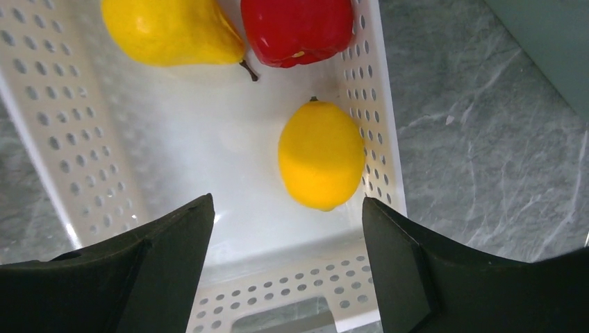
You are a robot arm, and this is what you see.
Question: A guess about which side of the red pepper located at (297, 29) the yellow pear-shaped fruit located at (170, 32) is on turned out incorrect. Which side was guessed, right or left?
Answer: Right.

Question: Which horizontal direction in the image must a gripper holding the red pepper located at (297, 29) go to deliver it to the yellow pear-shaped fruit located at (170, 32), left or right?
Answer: Left.

